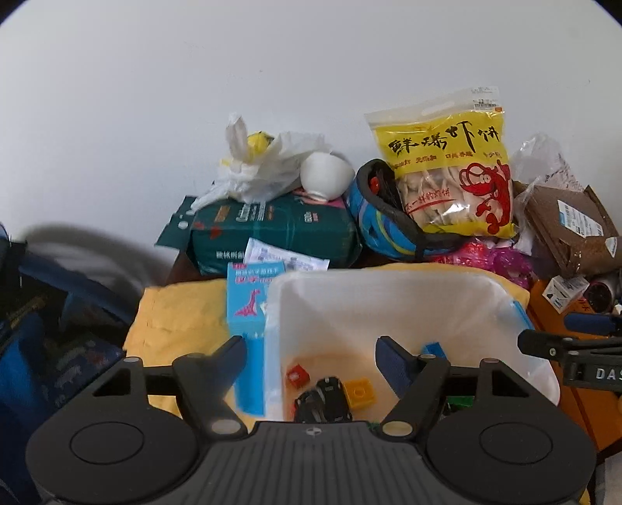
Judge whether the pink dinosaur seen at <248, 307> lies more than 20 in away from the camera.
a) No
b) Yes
a)
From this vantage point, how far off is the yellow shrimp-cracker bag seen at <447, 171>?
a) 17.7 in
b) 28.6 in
a)
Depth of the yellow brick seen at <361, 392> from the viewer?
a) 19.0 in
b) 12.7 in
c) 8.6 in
b)
